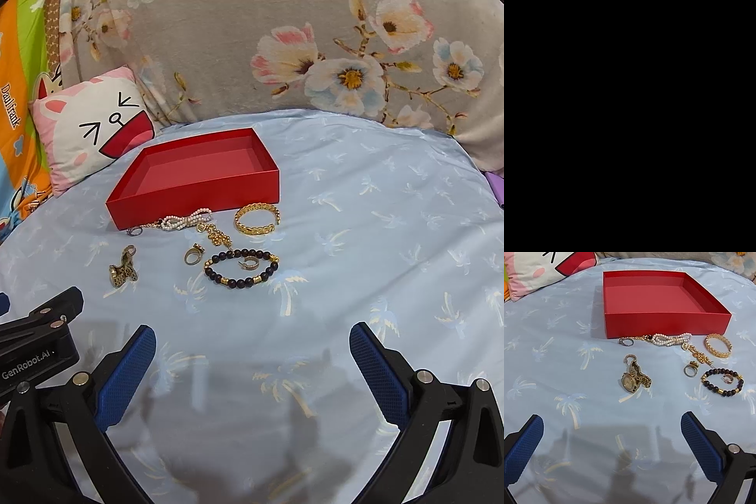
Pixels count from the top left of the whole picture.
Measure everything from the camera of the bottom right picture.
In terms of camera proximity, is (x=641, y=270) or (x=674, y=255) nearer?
(x=641, y=270)

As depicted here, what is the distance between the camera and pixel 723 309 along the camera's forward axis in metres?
0.290

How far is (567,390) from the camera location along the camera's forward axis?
21.8 cm

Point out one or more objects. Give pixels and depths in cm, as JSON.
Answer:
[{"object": "gold watch", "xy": [634, 375], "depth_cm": 22.7}, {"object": "red box", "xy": [666, 307], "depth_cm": 35.5}]

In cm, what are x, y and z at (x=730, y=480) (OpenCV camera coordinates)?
(4.4, 4.4, 5.3)

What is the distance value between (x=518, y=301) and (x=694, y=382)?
20.97 inches

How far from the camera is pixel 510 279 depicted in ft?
1.214

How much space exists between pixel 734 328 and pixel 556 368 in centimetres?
37.7

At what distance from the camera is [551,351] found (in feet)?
0.861

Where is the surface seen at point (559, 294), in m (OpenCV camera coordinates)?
(-0.197, -0.239, 0.408)

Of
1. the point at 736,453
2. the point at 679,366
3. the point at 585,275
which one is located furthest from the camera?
the point at 585,275

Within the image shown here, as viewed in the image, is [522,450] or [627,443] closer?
[522,450]

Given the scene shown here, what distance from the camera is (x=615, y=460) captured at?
16.6 centimetres

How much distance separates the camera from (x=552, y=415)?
193mm

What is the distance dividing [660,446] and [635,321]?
19.0cm

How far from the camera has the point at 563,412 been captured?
0.197m

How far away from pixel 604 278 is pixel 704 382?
355 mm

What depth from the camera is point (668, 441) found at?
0.596ft
